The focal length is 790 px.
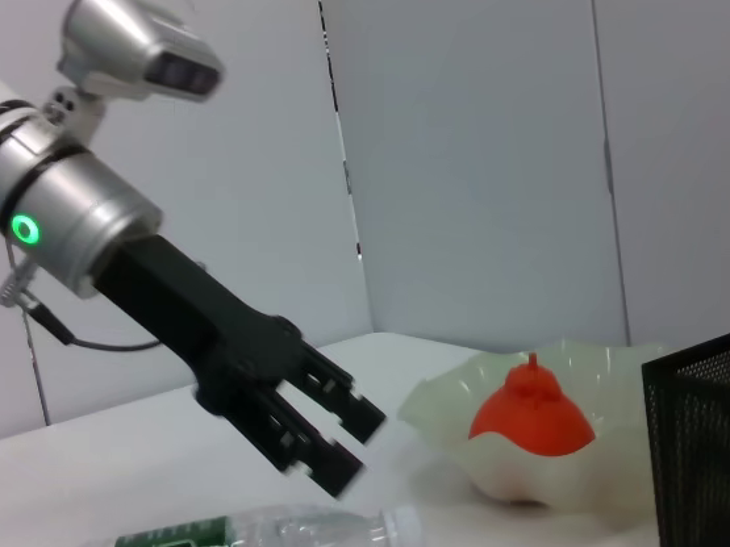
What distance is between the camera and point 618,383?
23.95 inches

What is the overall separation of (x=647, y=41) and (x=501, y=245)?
10.33 inches

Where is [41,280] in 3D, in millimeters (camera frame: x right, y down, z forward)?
(-339, 7, 856)

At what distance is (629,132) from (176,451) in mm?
477

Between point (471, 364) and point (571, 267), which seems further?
point (571, 267)

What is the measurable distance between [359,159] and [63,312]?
39.0cm

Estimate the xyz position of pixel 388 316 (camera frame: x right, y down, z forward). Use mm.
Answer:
(31, 55, 1027)

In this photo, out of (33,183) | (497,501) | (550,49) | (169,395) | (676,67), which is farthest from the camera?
(169,395)

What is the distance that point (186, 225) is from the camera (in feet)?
3.047

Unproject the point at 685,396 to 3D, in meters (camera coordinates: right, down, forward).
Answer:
(0.146, 0.056, 0.361)

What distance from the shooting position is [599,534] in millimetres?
449

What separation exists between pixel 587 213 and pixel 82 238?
47.3cm

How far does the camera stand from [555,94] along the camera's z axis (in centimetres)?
73.0

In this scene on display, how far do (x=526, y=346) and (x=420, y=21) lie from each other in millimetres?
367

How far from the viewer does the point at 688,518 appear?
375 mm

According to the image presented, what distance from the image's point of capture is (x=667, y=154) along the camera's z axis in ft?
2.123

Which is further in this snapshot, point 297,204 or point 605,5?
point 297,204

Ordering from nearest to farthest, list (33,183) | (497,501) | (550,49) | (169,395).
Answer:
(33,183)
(497,501)
(550,49)
(169,395)

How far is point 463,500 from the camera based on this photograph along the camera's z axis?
0.519 m

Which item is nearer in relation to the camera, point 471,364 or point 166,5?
point 471,364

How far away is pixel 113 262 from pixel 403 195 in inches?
22.15

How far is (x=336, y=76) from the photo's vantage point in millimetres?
1007

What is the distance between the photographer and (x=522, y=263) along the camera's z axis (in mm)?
812
